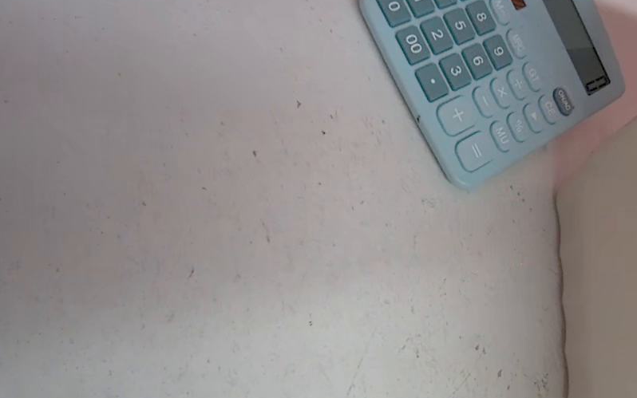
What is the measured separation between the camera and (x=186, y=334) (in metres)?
0.247

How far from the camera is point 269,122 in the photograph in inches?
11.11

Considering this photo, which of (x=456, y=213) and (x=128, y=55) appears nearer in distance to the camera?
(x=128, y=55)

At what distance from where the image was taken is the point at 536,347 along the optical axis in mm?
296

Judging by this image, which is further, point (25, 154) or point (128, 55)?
point (128, 55)

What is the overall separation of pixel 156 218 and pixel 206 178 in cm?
2.6

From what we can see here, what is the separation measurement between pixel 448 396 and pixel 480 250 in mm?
81

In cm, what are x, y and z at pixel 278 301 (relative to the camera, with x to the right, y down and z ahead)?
(-1.5, 4.4, 26.1)

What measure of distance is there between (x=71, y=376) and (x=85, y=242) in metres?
0.047

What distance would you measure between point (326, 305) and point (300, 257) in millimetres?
25

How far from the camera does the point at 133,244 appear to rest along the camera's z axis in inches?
9.88

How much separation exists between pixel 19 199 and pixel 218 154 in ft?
0.231

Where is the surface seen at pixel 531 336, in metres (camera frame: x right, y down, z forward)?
(0.126, 0.078, 0.298)

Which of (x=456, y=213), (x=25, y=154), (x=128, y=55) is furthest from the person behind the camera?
(x=456, y=213)

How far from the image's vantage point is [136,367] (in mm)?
239

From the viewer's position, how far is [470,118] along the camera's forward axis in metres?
0.308

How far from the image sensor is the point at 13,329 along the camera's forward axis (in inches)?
9.13

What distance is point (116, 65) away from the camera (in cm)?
26.8

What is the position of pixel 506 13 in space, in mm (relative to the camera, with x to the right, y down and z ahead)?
(118, -110, 327)

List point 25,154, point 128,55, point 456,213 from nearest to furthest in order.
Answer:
point 25,154, point 128,55, point 456,213

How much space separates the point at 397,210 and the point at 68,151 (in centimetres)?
14.1

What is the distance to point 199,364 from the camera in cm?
24.5
